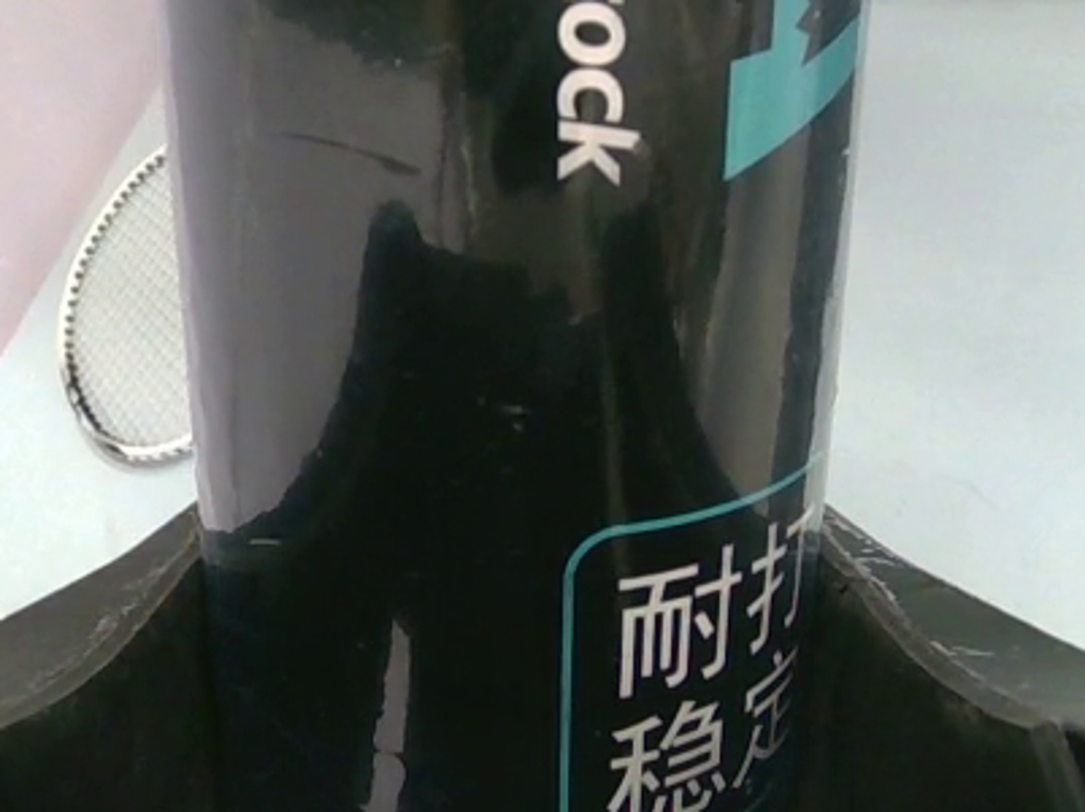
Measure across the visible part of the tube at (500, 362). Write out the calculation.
Actual span ≈ 5.7 cm
Endpoints: (190, 362), (826, 362)
Apparent span = 826 - 190 = 636 px
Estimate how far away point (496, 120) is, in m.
0.073
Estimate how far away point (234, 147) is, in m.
0.083
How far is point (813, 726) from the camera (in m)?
0.114
